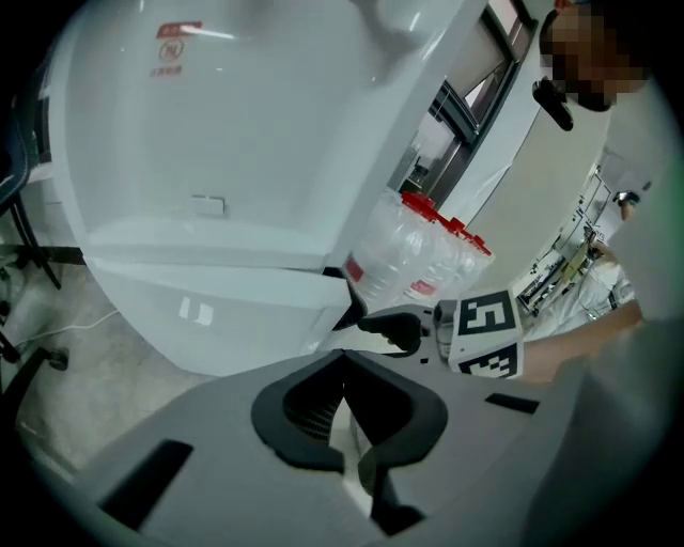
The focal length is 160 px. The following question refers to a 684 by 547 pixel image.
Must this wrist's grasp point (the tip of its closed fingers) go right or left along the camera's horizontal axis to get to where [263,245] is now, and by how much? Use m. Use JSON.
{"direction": "left", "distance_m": 0.078}

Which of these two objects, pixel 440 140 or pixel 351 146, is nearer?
pixel 351 146

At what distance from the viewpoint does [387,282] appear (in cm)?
48.0

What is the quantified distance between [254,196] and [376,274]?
15.68 inches

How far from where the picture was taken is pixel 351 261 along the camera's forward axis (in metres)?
0.503

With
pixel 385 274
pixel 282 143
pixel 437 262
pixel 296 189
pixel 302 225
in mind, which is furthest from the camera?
pixel 437 262

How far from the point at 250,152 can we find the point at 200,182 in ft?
0.159

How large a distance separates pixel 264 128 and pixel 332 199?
0.259 feet

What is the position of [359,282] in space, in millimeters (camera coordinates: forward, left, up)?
(501, -58, -35)

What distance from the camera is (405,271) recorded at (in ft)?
1.500

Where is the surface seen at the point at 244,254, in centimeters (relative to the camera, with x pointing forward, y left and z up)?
(12.9, 8.5, 1.5)

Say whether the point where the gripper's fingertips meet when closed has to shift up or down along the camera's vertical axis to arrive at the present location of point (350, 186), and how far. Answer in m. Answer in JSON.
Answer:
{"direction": "up", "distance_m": 0.126}

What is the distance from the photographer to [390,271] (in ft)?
1.494

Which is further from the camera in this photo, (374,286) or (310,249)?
(374,286)

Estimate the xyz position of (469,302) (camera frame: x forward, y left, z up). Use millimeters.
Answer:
(135, -129, -32)

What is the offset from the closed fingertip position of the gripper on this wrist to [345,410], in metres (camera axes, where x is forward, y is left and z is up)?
(0.260, -0.005, -0.339)

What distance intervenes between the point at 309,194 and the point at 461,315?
18.3cm

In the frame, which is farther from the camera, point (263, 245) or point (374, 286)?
point (374, 286)

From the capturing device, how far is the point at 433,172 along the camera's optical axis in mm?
969

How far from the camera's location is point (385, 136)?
100mm

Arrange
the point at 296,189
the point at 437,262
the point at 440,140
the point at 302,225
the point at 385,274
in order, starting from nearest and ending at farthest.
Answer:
the point at 296,189 → the point at 302,225 → the point at 385,274 → the point at 437,262 → the point at 440,140

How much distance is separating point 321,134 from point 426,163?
1.215m

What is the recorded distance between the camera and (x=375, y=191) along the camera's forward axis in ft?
0.431

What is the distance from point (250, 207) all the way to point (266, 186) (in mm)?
25

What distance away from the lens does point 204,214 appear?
11.4 cm

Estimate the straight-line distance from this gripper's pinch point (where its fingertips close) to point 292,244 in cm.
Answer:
10.6

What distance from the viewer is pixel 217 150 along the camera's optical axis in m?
0.084
